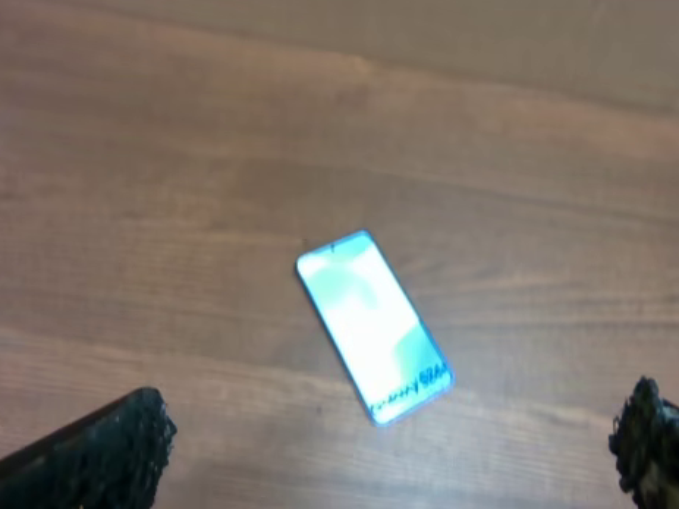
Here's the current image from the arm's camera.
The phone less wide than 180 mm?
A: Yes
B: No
A: Yes
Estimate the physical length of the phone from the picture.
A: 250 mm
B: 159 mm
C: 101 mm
B: 159 mm
